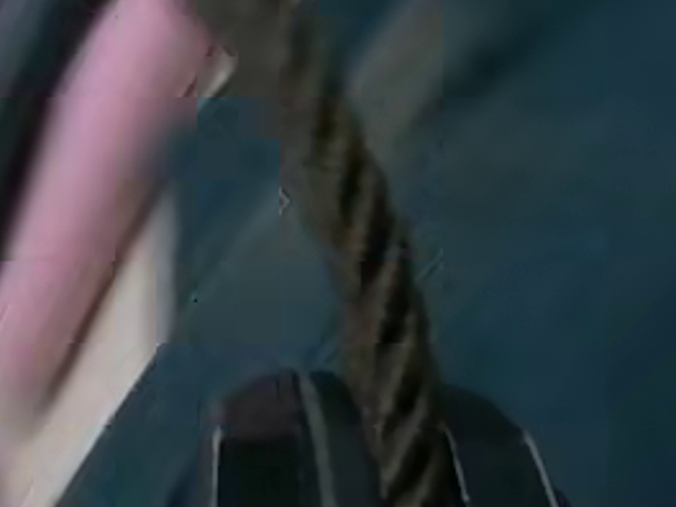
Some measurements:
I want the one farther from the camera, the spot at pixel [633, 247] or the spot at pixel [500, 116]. The spot at pixel [500, 116] is more distant.
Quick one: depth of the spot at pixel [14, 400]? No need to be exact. Depth: 456 millimetres.
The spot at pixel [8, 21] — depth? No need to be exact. About 467 millimetres.
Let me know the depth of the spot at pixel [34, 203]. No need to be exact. 433 millimetres from the camera.
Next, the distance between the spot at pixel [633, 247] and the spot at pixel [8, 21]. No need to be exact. approx 342 millimetres
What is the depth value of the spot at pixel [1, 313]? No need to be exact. It's 447 millimetres away.
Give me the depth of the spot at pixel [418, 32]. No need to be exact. 303 millimetres from the camera.
